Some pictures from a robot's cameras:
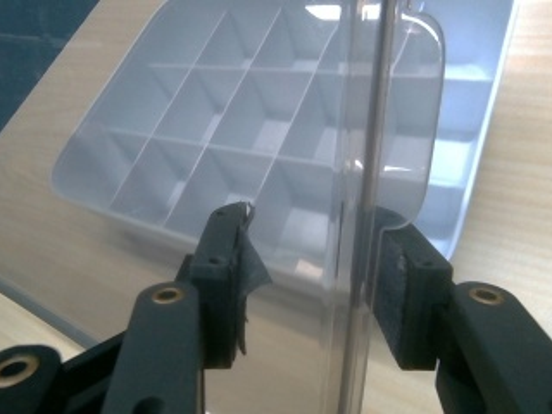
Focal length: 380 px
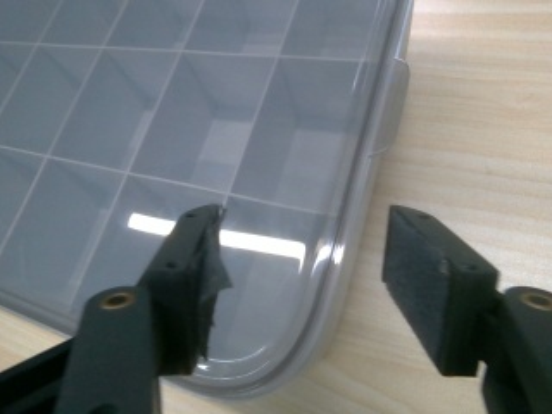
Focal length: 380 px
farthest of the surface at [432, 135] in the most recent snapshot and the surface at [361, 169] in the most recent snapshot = The surface at [432, 135] in the most recent snapshot.
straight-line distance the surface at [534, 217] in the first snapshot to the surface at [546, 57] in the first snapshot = 0.13 m.
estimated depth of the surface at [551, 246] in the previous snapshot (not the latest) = 0.23 m.
